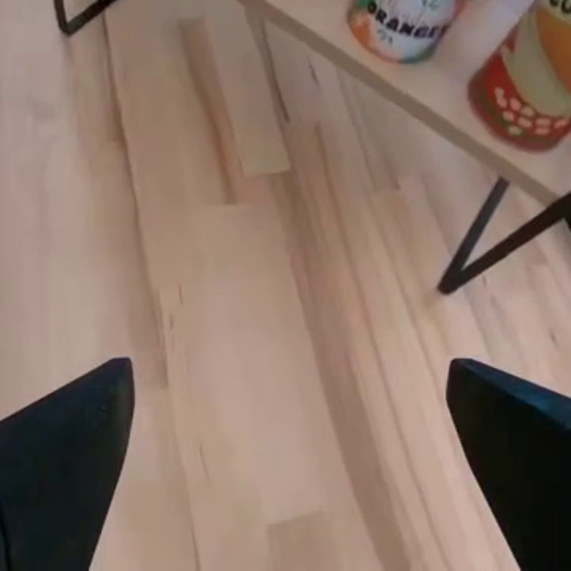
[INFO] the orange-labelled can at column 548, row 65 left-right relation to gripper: right
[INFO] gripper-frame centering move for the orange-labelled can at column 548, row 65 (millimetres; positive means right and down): (141, -70)
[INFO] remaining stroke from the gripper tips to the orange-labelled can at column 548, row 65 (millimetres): 188
